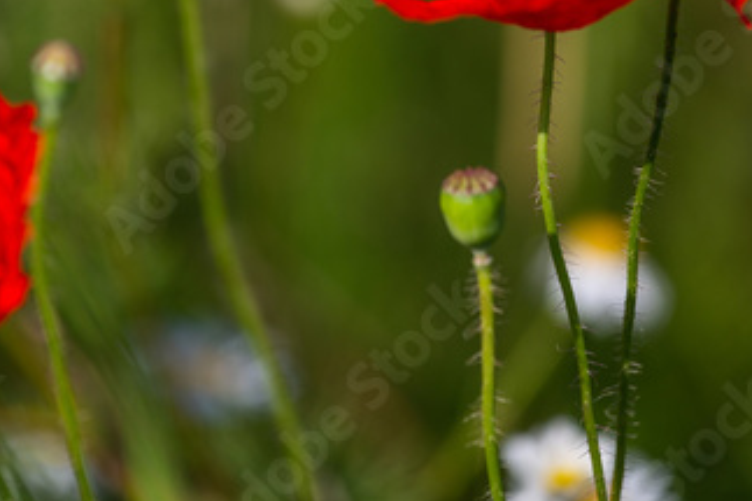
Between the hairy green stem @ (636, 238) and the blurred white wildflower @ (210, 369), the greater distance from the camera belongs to the blurred white wildflower.
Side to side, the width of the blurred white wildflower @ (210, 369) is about 3.1 cm.
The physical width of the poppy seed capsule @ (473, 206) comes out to 1.2 cm.
